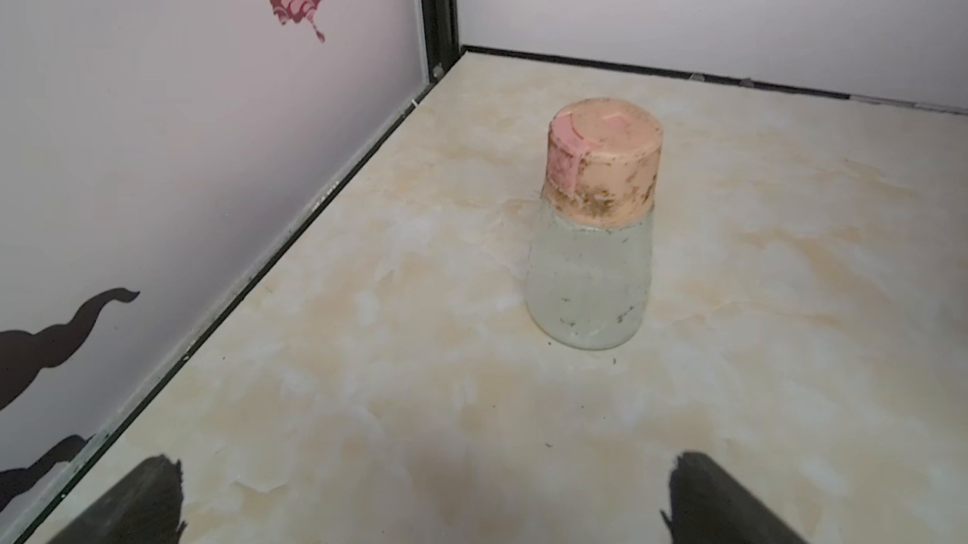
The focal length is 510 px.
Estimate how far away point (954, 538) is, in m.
0.190
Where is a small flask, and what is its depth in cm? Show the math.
Location: (589, 276)
Opposite edges: (577, 347), (616, 99)
Size in the image = √((616 - 577)² + (347 - 99)²) = 251 px
Real size ≈ 11.4 cm
Distance = focal length × real size / size in the image = 510 × 11.4 / 251 = 23.2 cm
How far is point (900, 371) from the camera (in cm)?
23.8
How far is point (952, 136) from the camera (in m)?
0.357
